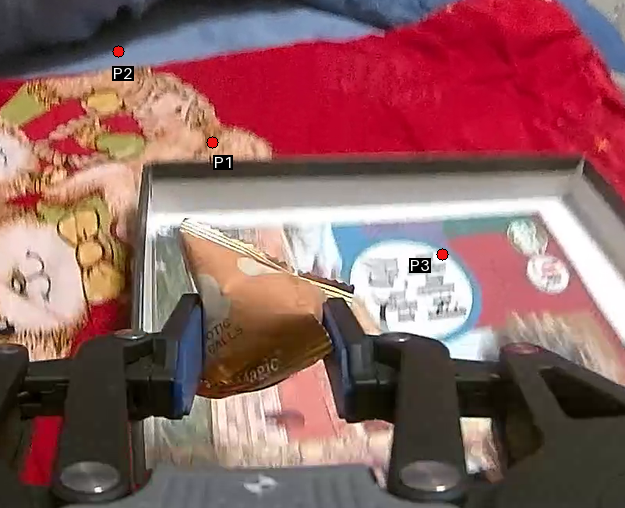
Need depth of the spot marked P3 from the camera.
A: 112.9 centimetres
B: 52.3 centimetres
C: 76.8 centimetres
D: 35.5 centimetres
D: 35.5 centimetres
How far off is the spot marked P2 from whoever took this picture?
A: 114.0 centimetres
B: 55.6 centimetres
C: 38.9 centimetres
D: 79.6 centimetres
B: 55.6 centimetres
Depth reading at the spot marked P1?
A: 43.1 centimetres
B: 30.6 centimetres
A: 43.1 centimetres
